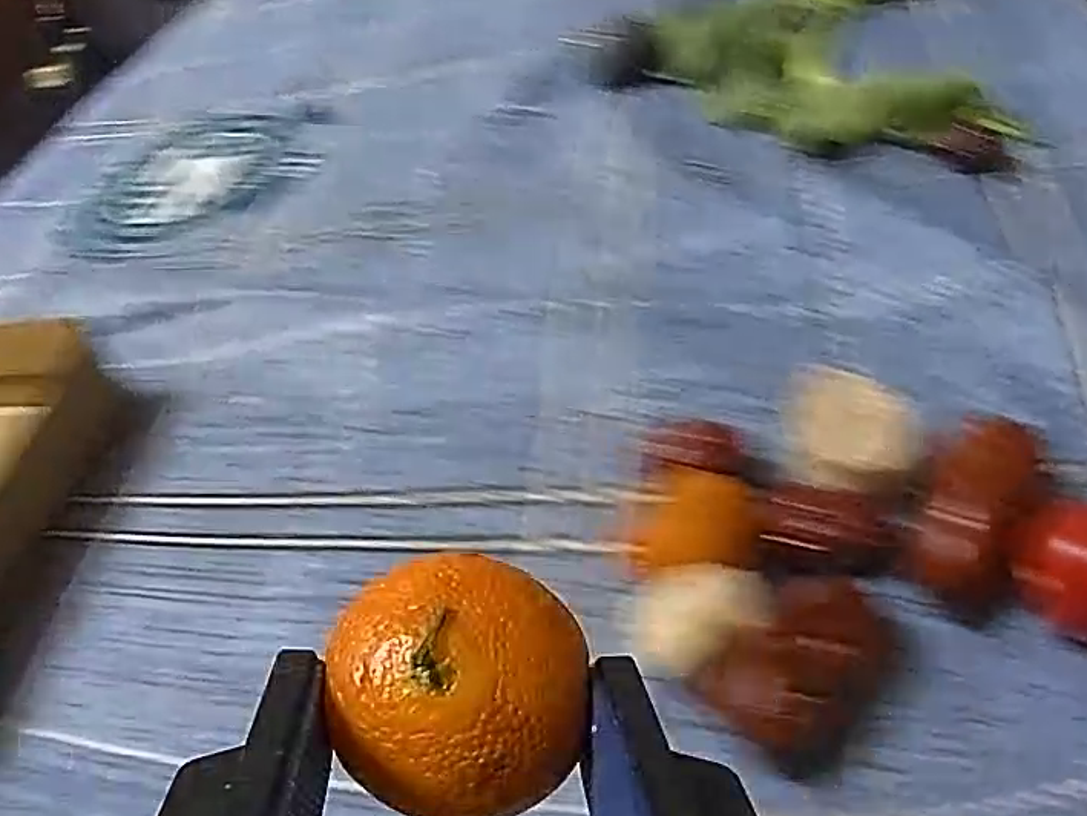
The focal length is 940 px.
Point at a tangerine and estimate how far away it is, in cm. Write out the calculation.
Pixel: (457, 707)
Edge pixels: (325, 690), (589, 690)
Span in pixels = 589 − 325 = 264 px
Physical span ≈ 3.2 cm
Depth = focal length × physical span / span in pixels = 940 × 3.2 / 264 = 11.4 cm
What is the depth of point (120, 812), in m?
0.217
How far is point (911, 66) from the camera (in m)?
0.347
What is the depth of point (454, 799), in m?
0.106
